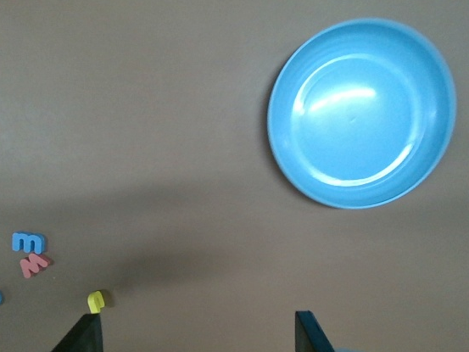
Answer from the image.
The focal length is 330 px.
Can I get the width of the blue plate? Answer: Approximately 197 mm
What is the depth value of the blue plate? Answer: Approximately 365 mm
